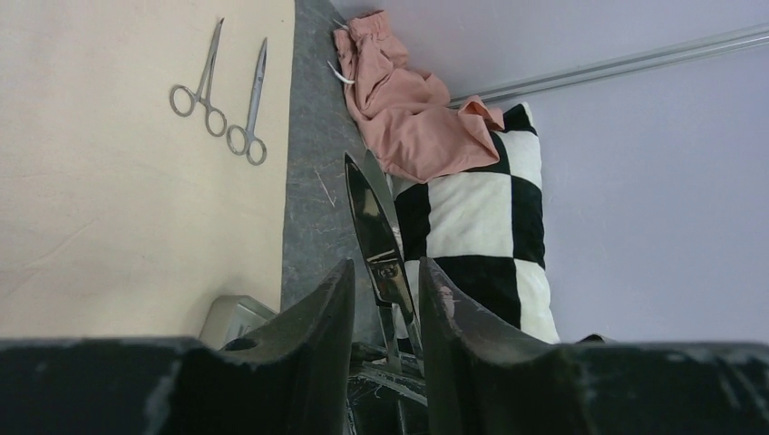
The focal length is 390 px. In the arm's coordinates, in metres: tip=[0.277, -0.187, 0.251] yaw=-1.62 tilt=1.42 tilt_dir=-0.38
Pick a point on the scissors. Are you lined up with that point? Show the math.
Scissors: pixel (196, 97)
Where the gripper would land if it went straight down: (40, 300)
Gap right in the picture: about 0.073 m
Gap up in the picture: about 0.196 m
Picture right, in the arm's axes = (cos(yaw), sin(yaw)) = (cos(-1.62), sin(-1.62)) = (-0.049, -0.999)
Picture up, in the arm's axes = (-sin(yaw), cos(yaw)) = (0.999, -0.049)
Move = gap right * picture right + gap up * picture up = 0.073 * (-0.049, -0.999) + 0.196 * (0.999, -0.049) = (0.192, -0.083) m
Target = tip + move = (0.277, -0.187) + (0.192, -0.083) = (0.469, -0.270) m
Length of the move = sqrt(0.192^2 + (-0.083)^2) = 0.209 m
Lined up (within 0.02 m)? 0.209 >= 0.02, so no
